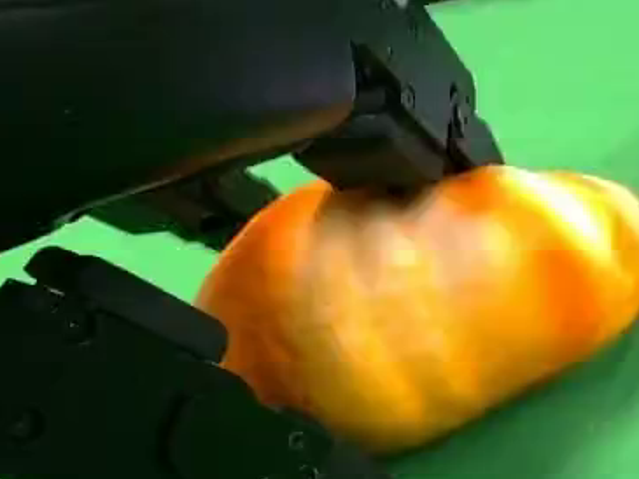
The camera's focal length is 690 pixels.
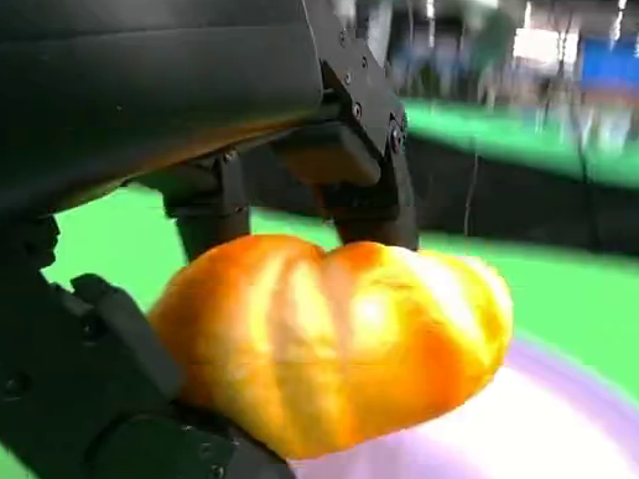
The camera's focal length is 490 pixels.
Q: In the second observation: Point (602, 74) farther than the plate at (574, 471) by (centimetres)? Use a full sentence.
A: With the plate at (574, 471) set to zero depth, point (602, 74) sits at 65.2 centimetres.
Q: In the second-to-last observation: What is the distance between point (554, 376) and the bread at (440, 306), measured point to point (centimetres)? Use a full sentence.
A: The distance separating point (554, 376) and the bread at (440, 306) is roughly 3.8 centimetres.
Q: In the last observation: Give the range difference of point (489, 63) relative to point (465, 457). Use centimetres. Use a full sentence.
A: Measured from the camera, point (489, 63) sits behind point (465, 457) by 124.6 centimetres.
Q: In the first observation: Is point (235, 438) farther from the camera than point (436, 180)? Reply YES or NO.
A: NO.
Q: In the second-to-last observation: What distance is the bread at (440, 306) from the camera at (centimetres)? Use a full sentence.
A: The camera sees the bread at (440, 306) at a depth of 12.4 centimetres.
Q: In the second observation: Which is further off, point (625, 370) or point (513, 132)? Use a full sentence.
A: Between point (625, 370) and point (513, 132), the object deeper in the scene is point (513, 132).
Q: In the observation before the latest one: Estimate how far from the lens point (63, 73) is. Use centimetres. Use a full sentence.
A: Point (63, 73) has a depth from the camera of 6.4 centimetres.
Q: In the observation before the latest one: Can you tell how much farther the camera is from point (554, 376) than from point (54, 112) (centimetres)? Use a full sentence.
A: Point (554, 376) is more remote from the camera than point (54, 112) by 7.9 centimetres.
